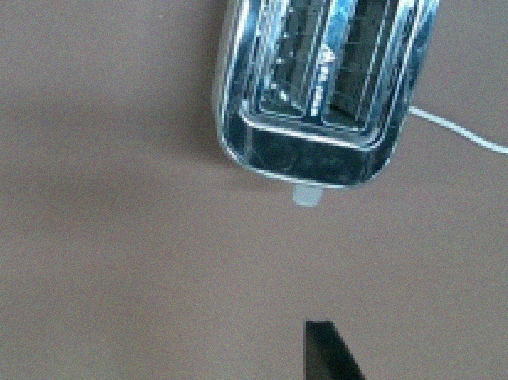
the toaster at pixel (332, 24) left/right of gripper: right
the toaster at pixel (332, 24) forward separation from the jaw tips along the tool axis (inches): 11.1
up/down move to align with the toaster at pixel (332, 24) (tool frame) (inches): 4.4 up
